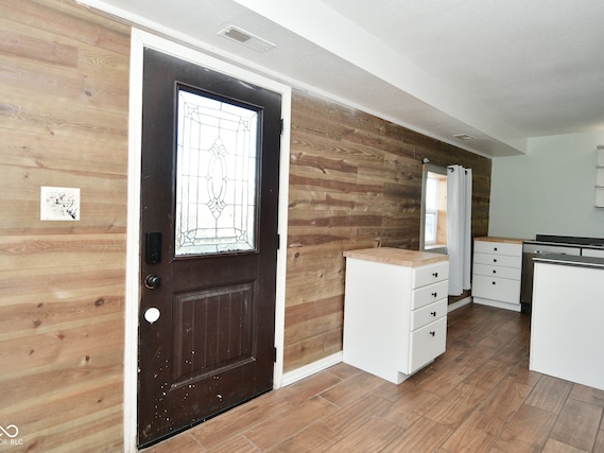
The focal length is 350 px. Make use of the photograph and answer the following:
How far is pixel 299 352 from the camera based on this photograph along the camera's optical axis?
272 cm

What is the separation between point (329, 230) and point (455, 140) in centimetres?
251

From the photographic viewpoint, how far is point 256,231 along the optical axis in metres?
2.37

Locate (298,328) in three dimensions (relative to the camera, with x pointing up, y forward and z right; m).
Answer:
(-0.79, 2.70, -0.02)

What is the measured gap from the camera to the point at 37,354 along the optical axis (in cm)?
158

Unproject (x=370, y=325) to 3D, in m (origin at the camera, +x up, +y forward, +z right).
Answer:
(-0.82, 2.86, 0.58)

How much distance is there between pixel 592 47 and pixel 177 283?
3.12m

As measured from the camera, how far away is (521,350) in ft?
10.9

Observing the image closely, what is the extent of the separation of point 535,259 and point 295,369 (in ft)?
7.38

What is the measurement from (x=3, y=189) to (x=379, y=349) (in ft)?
8.38

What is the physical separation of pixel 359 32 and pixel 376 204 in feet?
5.23

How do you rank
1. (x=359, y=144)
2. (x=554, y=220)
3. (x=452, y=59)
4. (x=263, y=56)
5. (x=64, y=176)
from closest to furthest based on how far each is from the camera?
1. (x=64, y=176)
2. (x=263, y=56)
3. (x=452, y=59)
4. (x=359, y=144)
5. (x=554, y=220)

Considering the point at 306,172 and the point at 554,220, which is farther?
the point at 554,220

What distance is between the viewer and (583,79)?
283 centimetres

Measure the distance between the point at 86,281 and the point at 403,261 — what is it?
79.9 inches

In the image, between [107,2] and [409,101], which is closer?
[107,2]

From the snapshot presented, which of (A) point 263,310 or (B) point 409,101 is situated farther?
(B) point 409,101

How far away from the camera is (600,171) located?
4455mm

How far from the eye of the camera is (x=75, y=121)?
64.7 inches

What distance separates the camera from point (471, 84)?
3116 millimetres

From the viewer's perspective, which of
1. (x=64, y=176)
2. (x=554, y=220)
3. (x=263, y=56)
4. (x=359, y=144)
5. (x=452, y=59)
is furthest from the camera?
(x=554, y=220)

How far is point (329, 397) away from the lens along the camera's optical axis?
96.8 inches

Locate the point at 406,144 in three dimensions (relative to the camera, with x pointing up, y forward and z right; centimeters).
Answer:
(89, 370, 113)
